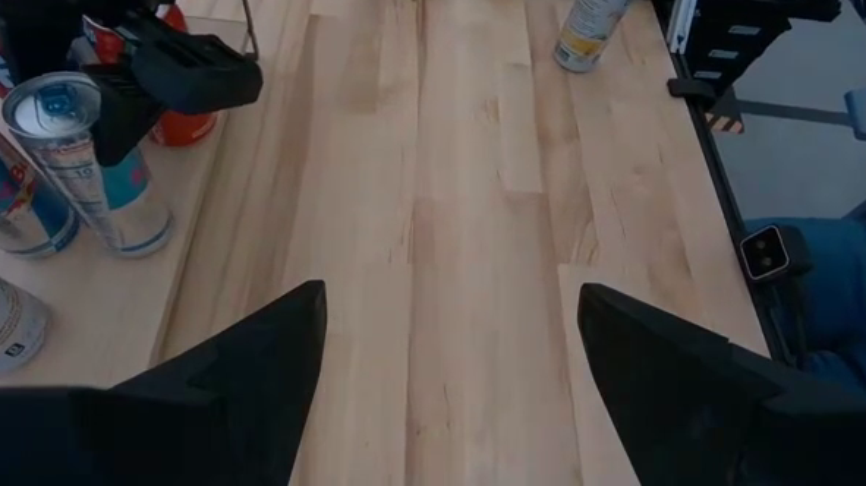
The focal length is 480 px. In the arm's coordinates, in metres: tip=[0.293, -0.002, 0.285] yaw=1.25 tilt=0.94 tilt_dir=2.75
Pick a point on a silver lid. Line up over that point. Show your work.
Silver lid: at (53, 104)
Where the gripper would land: (399, 468)
Offset right in the image ≈ -0.205 m
Offset up in the image ≈ 0.155 m
Image right, in the arm's axes = (cos(yaw), sin(yaw)) = (cos(1.25), sin(1.25)) = (0.315, 0.949)
Image up, in the arm's axes = (-sin(yaw), cos(yaw)) = (-0.949, 0.315)
Move = offset right * image right + offset up * image up = -0.205 * (0.315, 0.949) + 0.155 * (-0.949, 0.315) = (-0.212, -0.146) m
New position = tip + move = (0.293, -0.002) + (-0.212, -0.146) = (0.081, -0.148) m
Distance to move = sqrt((-0.212)^2 + (-0.146)^2) = 0.257 m
Lined up to begin with (within 0.02 m)? 0.257 >= 0.02, so no
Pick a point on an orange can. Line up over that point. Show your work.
Orange can: at (179, 129)
Where the gripper would land: (399, 468)
Offset right in the image ≈ -0.198 m
Offset up in the image ≈ 0.246 m
Image right, in the arm's axes = (cos(yaw), sin(yaw)) = (cos(1.25), sin(1.25)) = (0.315, 0.949)
Image up, in the arm's axes = (-sin(yaw), cos(yaw)) = (-0.949, 0.315)
Move = offset right * image right + offset up * image up = -0.198 * (0.315, 0.949) + 0.246 * (-0.949, 0.315) = (-0.296, -0.110) m
New position = tip + move = (0.293, -0.002) + (-0.296, -0.110) = (-0.003, -0.112) m
Distance to move = sqrt((-0.296)^2 + (-0.110)^2) = 0.316 m
Lined up to begin with (within 0.02 m)? 0.316 >= 0.02, so no
